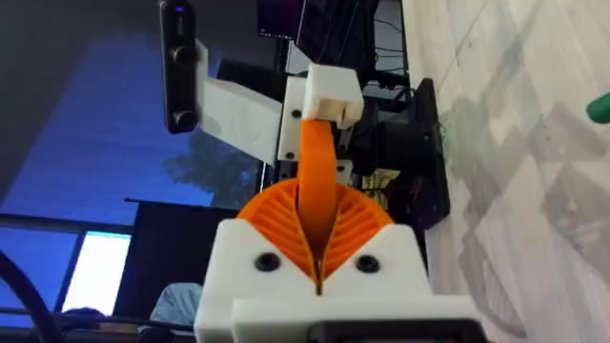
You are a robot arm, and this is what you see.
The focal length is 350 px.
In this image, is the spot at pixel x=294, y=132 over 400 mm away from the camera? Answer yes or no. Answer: no
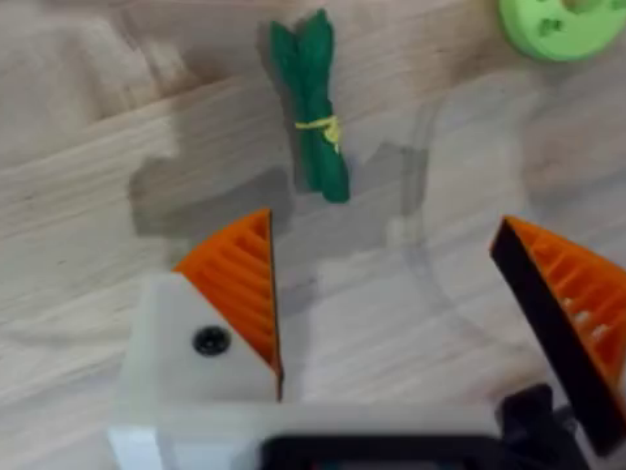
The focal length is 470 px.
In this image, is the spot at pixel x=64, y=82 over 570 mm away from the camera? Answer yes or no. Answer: no
